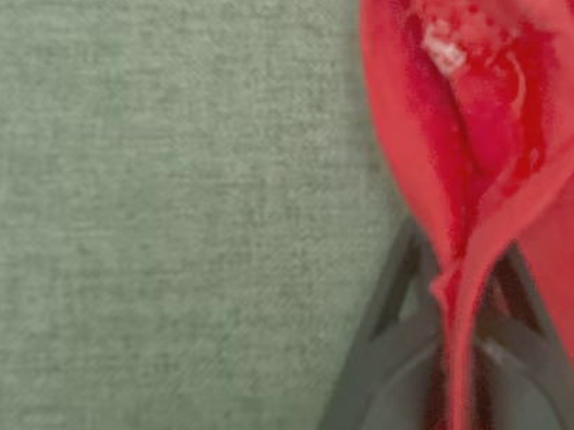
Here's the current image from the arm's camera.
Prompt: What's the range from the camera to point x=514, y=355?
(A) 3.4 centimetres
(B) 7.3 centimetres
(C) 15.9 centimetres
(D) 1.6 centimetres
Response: B

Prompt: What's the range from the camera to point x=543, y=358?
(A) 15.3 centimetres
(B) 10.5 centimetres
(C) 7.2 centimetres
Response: C

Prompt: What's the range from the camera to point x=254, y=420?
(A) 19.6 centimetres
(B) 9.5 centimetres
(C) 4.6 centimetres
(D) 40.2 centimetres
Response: B

